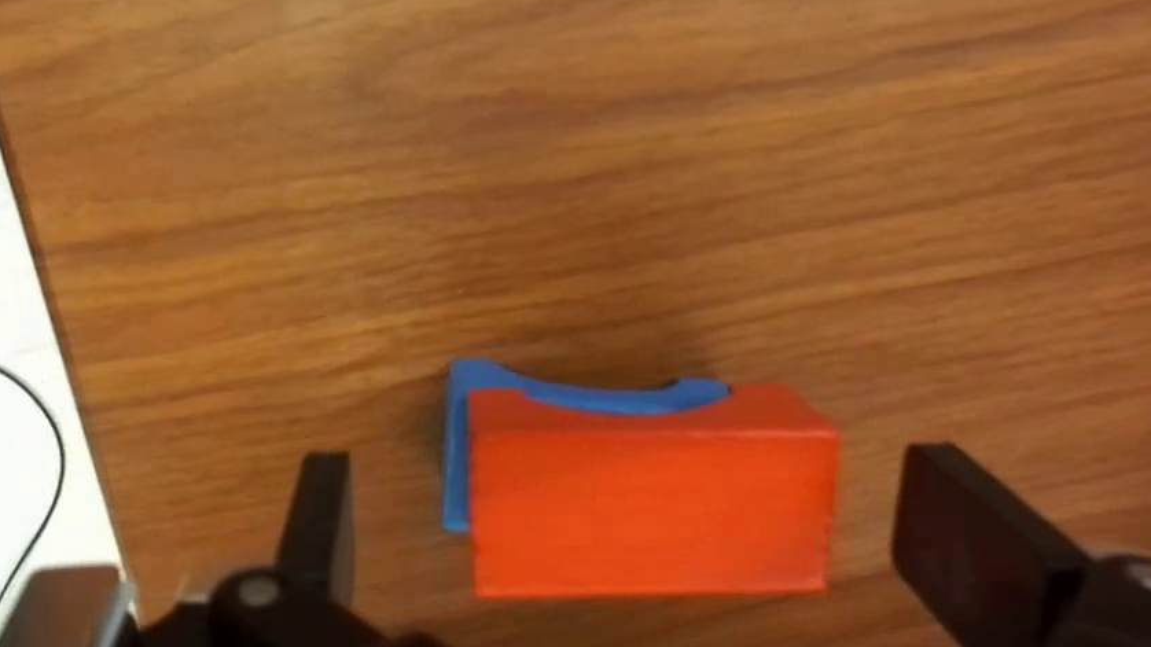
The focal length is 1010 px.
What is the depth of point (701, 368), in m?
0.223
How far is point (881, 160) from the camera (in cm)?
21.3
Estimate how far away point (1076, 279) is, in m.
0.221
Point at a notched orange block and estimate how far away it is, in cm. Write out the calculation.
Pixel: (669, 504)
Endpoints: (470, 494), (834, 488)
Size in the image = √((834 - 470)² + (494 - 488)²) = 364 px
Real size ≈ 6.2 cm
Distance from the camera = focal length · real size / size in the image = 1010 · 6.2 / 364 = 17.2 cm
